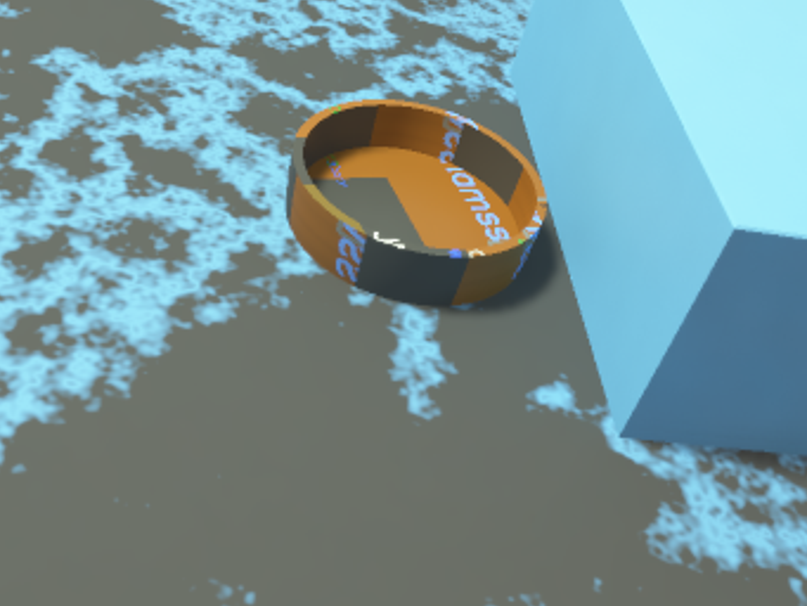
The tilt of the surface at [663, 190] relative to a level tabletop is 90 deg.
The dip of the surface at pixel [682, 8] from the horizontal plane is 0 deg.
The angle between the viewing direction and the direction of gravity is 50 deg.
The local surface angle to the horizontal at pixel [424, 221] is 0 deg.
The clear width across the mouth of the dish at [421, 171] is 5.6 cm.
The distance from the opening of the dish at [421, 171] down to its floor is 1.2 cm.
